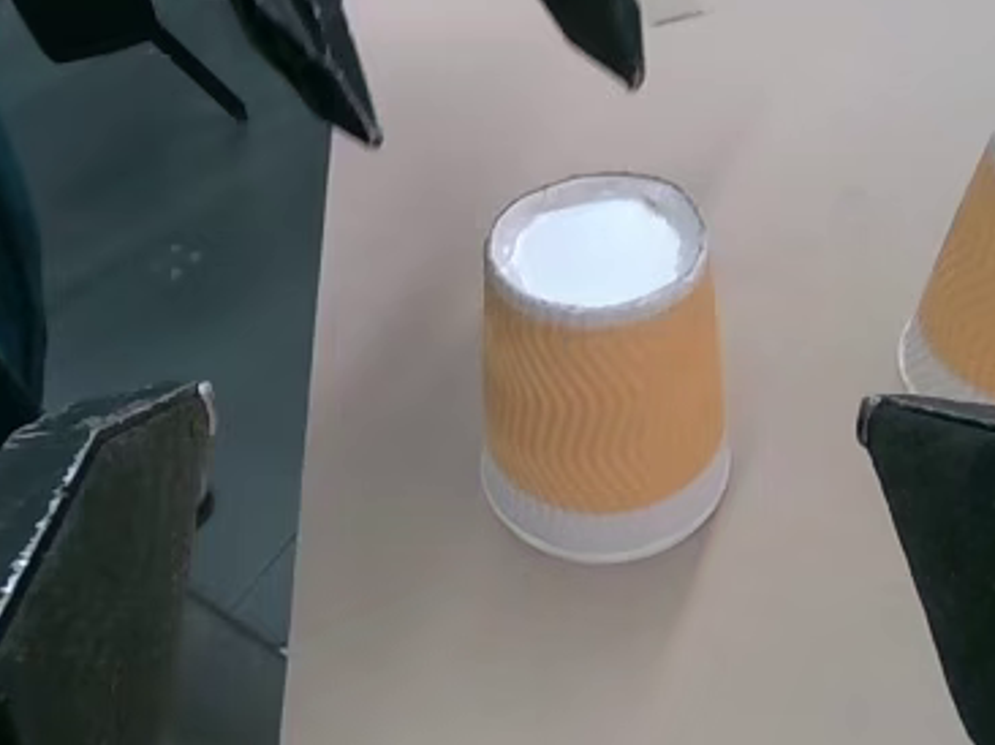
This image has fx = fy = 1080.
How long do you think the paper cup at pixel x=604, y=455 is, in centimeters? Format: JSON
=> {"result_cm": 10.3}
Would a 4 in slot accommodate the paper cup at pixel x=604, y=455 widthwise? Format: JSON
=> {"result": true}
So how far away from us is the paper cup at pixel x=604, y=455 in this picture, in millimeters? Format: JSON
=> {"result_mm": 271}
